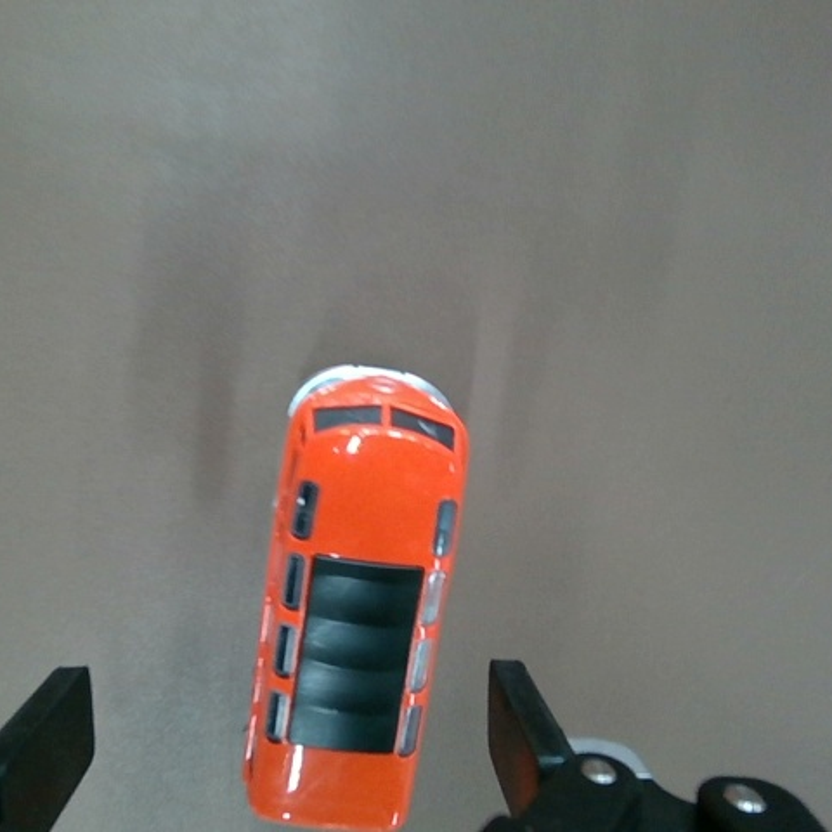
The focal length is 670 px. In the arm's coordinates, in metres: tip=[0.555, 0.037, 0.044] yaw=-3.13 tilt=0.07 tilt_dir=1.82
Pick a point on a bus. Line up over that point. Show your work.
Bus: pixel (363, 607)
Spot straight below the gripper: (294, 677)
Offset right in the image ~ 0.017 m
Offset up in the image ~ 0.022 m
Image right, in the arm's axes = (cos(yaw), sin(yaw)) = (cos(-3.13), sin(-3.13)) = (-1.000, -0.012)
Image up, in the arm's axes = (-sin(yaw), cos(yaw)) = (0.012, -1.000)
Move = offset right * image right + offset up * image up = 0.017 * (-1.000, -0.012) + 0.022 * (0.012, -1.000) = (-0.017, -0.022) m
New position = tip + move = (0.555, 0.037) + (-0.017, -0.022) = (0.538, 0.015) m
Distance to move = sqrt((-0.017)**2 + (-0.022)**2) = 0.028 m
Lined up before the move (within 0.02 m)? 0.028 >= 0.02, so no
